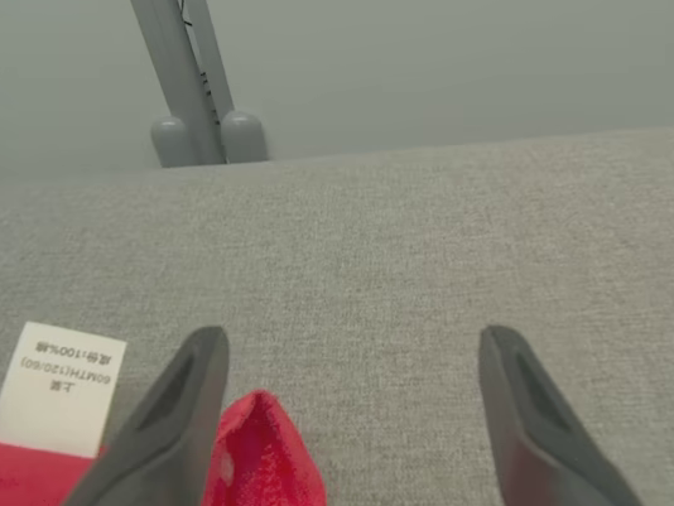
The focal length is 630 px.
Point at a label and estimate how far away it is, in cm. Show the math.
Pixel: (58, 385)
Edges: (41, 448), (72, 331)
Apparent size = sqrt((72 - 41)^2 + (448 - 331)^2) = 121 px
Physical size ≈ 2.9 cm
Depth = focal length * physical size / apparent size = 630 * 2.9 / 121 = 15.1 cm
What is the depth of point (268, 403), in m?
0.142
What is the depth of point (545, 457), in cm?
7.8
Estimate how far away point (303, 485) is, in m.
0.143
